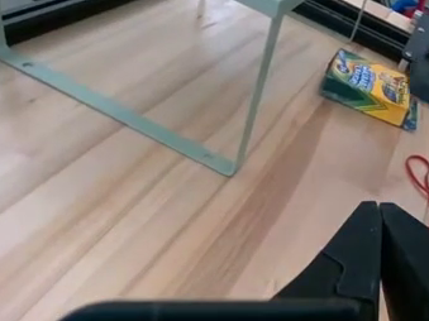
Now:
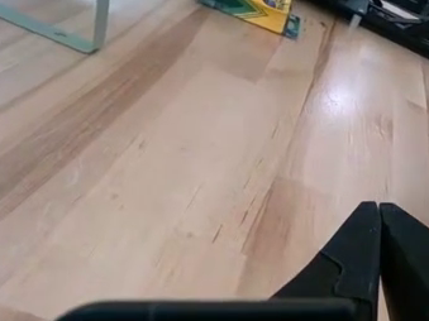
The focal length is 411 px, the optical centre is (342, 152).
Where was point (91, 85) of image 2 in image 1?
[231, 215]
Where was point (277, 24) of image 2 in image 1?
[397, 117]
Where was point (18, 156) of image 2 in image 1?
hidden
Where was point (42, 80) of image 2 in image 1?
[191, 213]
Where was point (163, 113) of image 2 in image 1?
[293, 244]
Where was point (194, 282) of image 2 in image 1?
out of view
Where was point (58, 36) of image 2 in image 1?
[204, 157]
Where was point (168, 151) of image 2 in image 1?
hidden
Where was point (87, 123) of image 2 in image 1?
[228, 264]
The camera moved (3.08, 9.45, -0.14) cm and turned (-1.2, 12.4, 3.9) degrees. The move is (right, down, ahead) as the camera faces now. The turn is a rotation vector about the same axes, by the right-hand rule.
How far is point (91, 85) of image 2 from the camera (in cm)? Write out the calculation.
Match in image 1: (231, 215)
Lens distortion: small
With the camera's turn undone = (231, 215) rotated by (1.2, -12.4, -3.9) degrees = (133, 222)
Shift in y = 222 - 85 = 137 px
Pixels from centre = 222 - 152 = 70 px
Depth = (focal length * move down - pixels from centre * move ahead) / shift = (411 * 9.45 - 70 * (-0.14)) / 137 = (3883.95 - (-9.8)) / 137 = 3893.75 / 137 = 28.4 cm
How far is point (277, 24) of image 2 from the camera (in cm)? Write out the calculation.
Match in image 1: (397, 117)
Lens distortion: small
With the camera's turn undone = (397, 117) rotated by (1.2, -12.4, -3.9) degrees = (305, 108)
Shift in y = 108 - 24 = 84 px
Pixels from centre = 108 - 152 = -44 px
Depth = (focal length * move down - pixels from centre * move ahead) / shift = (411 * 9.45 - (-44) * (-0.14)) / 84 = (3883.95 - 6.16) / 84 = 3877.79 / 84 = 46.2 cm
